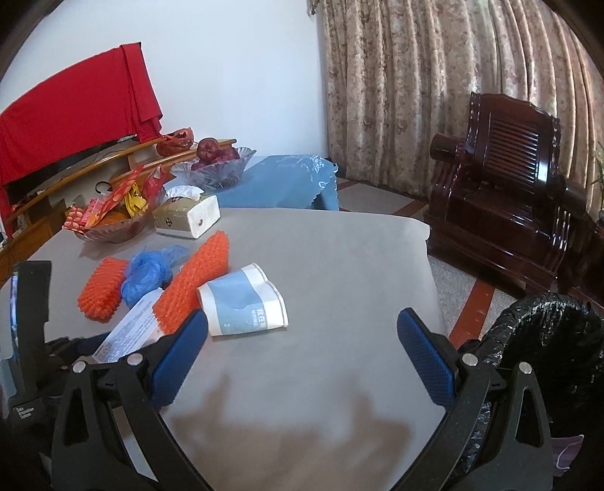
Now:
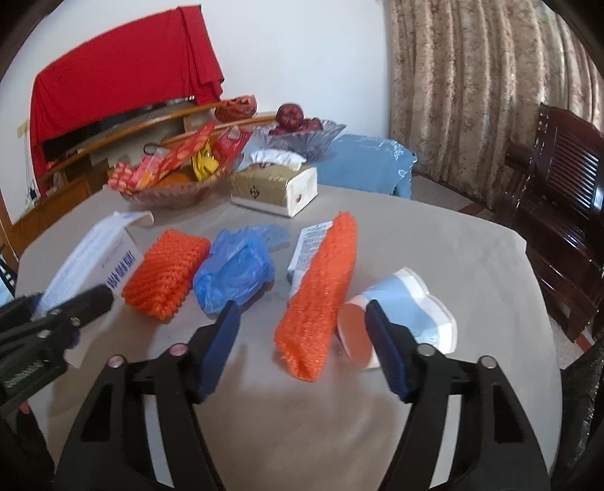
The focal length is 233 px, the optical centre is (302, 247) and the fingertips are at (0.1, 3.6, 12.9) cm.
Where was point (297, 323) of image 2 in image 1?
[164, 303]
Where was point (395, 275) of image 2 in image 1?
[241, 269]
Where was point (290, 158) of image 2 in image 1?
[192, 190]
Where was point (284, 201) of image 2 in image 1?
[188, 226]
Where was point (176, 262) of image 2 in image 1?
[110, 278]
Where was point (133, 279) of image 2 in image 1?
[83, 293]
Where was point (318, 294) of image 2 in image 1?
[182, 286]
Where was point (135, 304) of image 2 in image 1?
[86, 309]
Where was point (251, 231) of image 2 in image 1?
[157, 251]
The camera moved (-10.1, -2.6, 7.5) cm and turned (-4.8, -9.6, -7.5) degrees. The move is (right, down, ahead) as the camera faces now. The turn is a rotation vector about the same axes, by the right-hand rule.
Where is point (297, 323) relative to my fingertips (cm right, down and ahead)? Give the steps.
Match in image 1: (164, 303)
Lens distortion: too large to triangulate
Depth by eye ≈ 13.9 cm
Right of the camera ≈ -0.3 cm
Down from the camera ≈ 4.7 cm
Offset = (right, down, depth) - fingertips = (-0.3, 4.7, 13.9) - (0.1, 3.6, 12.9) = (-0.4, 1.1, 1.0) cm
Between the fingers? maybe
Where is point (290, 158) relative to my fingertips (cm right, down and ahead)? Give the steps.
Match in image 1: (192, 190)
Lens distortion: too large to triangulate
Depth by eye ≈ 32.2 cm
Right of the camera ≈ -1.8 cm
Down from the camera ≈ -13.1 cm
Offset = (right, down, depth) - fingertips = (-1.8, -13.1, 32.2) - (0.1, 3.6, 12.9) = (-1.9, -16.7, 19.3) cm
Between the fingers? no
